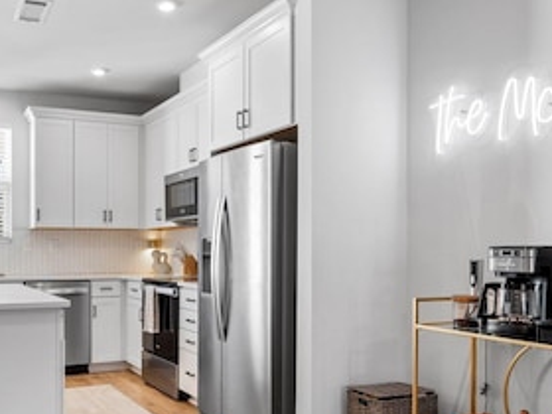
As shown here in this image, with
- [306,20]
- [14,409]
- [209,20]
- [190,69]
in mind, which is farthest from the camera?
[190,69]

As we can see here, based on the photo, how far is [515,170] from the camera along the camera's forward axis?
125 inches

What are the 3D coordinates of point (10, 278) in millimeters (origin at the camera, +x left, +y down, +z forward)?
(2528, 679, 5779)

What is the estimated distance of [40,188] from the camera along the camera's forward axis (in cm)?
599

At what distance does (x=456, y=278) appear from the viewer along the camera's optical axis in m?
3.42

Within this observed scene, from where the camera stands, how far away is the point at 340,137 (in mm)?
3508

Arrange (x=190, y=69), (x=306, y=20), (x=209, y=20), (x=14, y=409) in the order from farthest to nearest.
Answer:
(x=190, y=69) → (x=209, y=20) → (x=306, y=20) → (x=14, y=409)

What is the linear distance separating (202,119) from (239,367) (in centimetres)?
229

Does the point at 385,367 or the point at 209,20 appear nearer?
the point at 385,367

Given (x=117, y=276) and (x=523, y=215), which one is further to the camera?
(x=117, y=276)

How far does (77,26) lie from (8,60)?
102 cm

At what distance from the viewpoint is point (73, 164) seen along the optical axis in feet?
20.3

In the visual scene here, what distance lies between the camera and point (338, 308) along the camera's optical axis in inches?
136

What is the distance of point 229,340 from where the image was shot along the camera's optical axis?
3.90 m

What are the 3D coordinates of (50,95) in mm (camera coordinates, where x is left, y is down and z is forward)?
(2331, -1151, 6443)

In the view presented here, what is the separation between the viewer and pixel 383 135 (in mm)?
3664

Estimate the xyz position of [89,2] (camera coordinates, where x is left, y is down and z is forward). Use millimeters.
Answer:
(1237, -1342, 4212)

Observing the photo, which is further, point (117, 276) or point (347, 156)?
point (117, 276)

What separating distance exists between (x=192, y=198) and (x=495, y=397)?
2.81 meters

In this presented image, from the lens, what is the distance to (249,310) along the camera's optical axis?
373 centimetres

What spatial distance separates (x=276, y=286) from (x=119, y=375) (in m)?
2.93

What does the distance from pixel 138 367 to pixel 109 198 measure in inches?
68.6

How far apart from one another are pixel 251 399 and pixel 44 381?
121 centimetres
